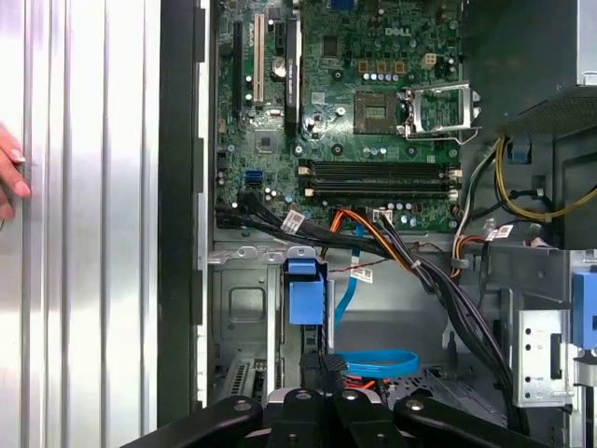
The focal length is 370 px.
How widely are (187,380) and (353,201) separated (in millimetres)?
227

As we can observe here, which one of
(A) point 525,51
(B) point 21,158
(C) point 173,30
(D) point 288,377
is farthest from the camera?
(B) point 21,158

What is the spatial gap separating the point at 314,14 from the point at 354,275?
265 mm

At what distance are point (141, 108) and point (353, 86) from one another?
221mm

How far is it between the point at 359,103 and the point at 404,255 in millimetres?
161

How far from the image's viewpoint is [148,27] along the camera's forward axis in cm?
38.5

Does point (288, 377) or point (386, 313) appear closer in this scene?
point (288, 377)

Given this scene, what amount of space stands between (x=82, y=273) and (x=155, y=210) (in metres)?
0.228

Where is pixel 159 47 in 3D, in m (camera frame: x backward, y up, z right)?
(-0.208, 0.103, -0.078)

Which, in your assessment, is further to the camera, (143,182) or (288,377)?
(143,182)

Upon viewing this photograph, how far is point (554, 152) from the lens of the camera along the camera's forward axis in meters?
0.393

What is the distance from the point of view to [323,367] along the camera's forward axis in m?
0.159

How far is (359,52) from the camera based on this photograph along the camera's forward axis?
1.223ft

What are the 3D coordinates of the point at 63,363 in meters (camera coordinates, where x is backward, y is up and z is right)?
(-0.378, -0.139, -0.241)

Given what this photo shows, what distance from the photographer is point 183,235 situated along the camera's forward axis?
0.208 metres

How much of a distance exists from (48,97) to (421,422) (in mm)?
447

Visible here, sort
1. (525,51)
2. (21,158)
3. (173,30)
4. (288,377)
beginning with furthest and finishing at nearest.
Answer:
(21,158) → (525,51) → (288,377) → (173,30)

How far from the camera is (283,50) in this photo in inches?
14.22

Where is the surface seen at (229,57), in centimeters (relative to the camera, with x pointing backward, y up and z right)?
(-36.3, 17.0, -6.6)

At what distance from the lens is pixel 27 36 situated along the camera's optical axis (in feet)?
1.248

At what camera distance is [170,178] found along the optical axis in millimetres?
208

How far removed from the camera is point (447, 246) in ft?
1.249

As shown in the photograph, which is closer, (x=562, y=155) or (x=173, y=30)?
(x=173, y=30)
